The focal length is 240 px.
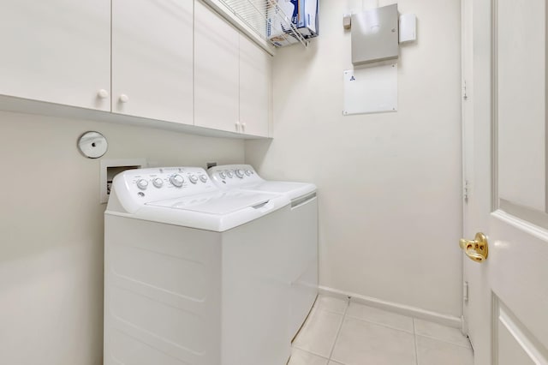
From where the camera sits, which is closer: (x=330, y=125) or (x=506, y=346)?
(x=506, y=346)

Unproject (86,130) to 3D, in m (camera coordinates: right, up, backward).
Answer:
(-0.89, 0.25, -1.12)

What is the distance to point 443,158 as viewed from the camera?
5.34 ft

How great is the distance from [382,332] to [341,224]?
2.53 feet

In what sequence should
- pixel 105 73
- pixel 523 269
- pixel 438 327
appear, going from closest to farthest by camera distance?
pixel 523 269 < pixel 105 73 < pixel 438 327

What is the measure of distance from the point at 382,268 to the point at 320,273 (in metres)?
0.50

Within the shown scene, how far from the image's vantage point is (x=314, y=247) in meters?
1.91

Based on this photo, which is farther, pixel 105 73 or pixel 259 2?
pixel 259 2

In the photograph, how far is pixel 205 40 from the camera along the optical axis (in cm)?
134

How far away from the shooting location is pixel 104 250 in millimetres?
1173

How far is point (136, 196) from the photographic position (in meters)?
1.06

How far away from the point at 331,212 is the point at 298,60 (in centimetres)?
134

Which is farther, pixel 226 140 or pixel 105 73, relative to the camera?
pixel 226 140

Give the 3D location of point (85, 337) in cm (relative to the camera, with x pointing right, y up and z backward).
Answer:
(-90, -74, -113)

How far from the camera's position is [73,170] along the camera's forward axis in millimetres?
1088

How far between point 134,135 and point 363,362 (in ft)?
5.96

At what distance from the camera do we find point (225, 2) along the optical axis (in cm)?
139

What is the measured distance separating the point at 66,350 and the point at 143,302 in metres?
0.47

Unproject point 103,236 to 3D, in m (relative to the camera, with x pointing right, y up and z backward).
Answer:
(-0.86, -0.28, -1.20)

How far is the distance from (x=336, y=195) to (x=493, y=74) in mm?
1422

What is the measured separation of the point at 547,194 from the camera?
1.31ft

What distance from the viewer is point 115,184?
1.08 meters

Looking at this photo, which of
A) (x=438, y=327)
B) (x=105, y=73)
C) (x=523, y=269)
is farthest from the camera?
(x=438, y=327)
